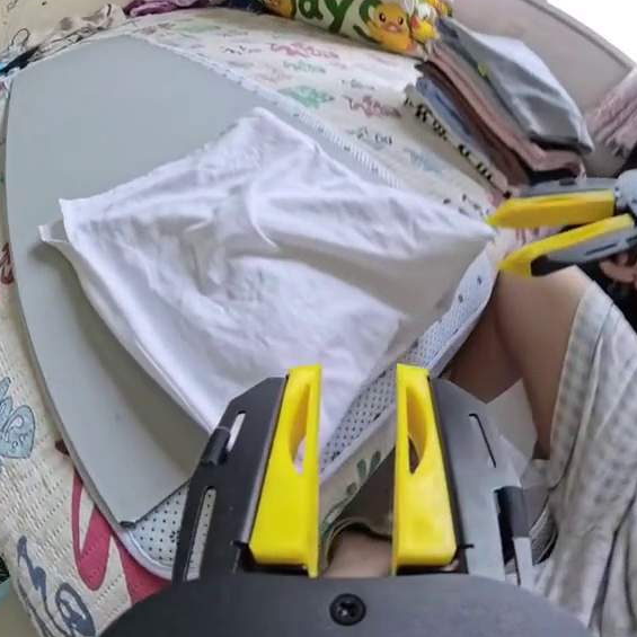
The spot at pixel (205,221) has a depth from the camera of 0.265 metres.
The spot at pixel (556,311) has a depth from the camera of 0.334 metres.
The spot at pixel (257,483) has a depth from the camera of 0.071 metres.
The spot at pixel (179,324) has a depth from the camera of 0.229 metres.
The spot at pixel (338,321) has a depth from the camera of 0.245 metres.
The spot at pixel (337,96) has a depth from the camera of 0.592 metres.
